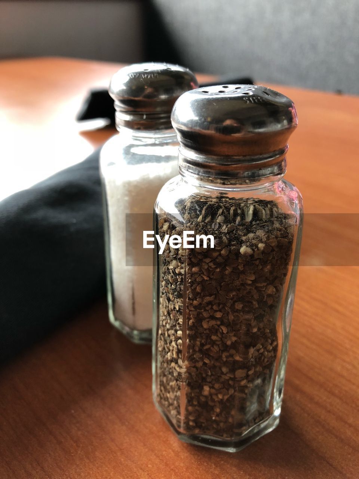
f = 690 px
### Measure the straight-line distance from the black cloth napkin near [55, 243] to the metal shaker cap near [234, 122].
Approximately 4 inches

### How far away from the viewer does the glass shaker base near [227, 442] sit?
Approximately 8 inches

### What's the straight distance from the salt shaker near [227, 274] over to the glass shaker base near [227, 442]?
Approximately 2 inches

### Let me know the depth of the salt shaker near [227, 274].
Approximately 8 inches

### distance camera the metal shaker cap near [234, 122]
Approximately 7 inches

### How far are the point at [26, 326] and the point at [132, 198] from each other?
Approximately 2 inches

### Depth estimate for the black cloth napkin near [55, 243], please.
Approximately 10 inches

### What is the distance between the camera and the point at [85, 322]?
Approximately 10 inches

